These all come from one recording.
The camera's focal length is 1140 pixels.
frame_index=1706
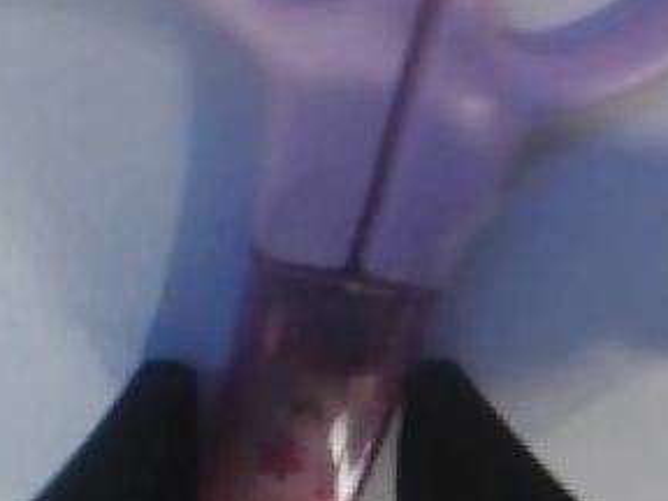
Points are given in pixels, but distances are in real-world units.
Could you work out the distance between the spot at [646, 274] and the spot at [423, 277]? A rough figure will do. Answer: 1 inch.
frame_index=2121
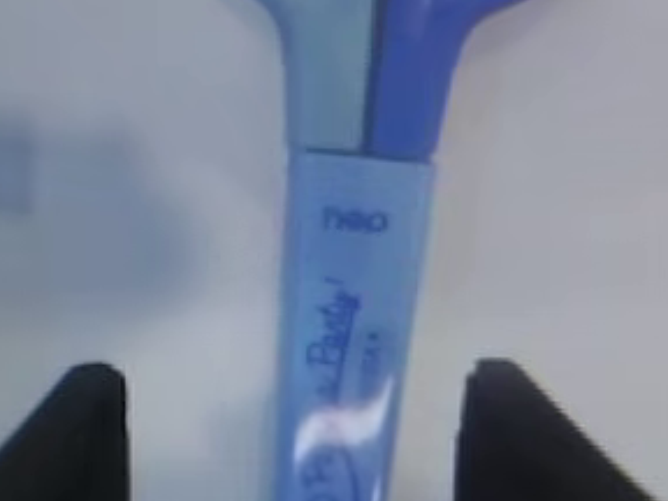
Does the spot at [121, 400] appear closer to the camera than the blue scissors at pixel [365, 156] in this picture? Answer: Yes.
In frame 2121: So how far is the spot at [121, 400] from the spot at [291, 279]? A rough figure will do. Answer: 2 inches.
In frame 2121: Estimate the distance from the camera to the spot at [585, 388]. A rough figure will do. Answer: 7 inches.
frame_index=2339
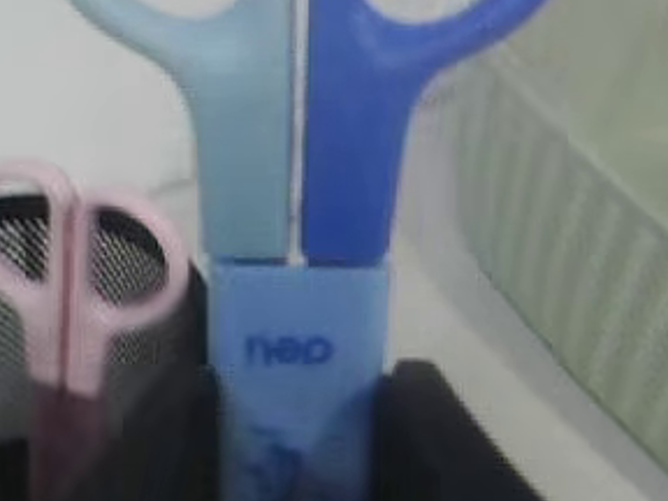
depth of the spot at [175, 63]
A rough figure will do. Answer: 4 inches.
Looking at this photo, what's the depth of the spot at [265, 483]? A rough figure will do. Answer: 5 inches.
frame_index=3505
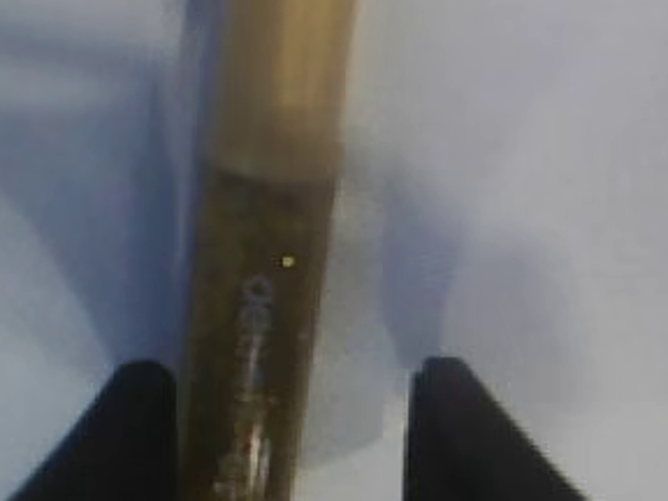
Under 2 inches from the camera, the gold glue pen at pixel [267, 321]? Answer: No.
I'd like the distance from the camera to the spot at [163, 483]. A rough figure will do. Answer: 4 inches.
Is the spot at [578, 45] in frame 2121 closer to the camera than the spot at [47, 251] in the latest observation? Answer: No.
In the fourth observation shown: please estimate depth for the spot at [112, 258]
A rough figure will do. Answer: 5 inches.
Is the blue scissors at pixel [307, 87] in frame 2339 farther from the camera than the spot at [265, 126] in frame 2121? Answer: No.
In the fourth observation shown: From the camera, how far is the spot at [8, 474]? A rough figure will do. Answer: 5 inches.
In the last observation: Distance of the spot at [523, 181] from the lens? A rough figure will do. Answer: 5 inches.
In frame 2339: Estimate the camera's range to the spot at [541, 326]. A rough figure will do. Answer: 14 inches.
